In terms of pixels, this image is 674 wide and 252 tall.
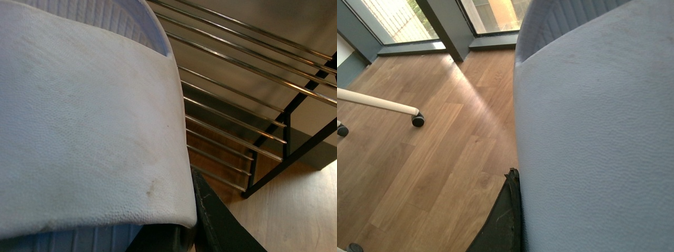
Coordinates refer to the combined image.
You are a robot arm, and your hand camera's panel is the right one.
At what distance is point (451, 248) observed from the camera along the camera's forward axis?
635 mm

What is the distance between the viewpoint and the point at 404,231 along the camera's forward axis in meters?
0.721

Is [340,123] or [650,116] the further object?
[340,123]

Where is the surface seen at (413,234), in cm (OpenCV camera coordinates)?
(-29.2, 34.6, 70.2)

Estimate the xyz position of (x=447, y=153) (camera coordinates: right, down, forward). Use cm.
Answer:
(-22.1, 10.6, 85.9)

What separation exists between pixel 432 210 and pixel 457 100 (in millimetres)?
516

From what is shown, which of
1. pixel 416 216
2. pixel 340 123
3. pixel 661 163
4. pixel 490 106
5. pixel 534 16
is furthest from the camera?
pixel 340 123

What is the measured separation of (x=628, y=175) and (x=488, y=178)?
2.268 ft

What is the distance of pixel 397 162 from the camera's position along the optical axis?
0.932m

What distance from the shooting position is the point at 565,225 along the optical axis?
0.063 metres

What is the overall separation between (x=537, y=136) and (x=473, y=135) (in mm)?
811

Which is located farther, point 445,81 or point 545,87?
point 445,81

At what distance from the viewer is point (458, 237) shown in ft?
2.120

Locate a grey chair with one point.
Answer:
(597, 136)

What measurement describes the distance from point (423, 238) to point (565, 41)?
0.766 meters

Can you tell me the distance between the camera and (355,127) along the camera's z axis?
123.4cm

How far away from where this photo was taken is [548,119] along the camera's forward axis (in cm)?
6.8

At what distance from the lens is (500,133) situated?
2.715ft
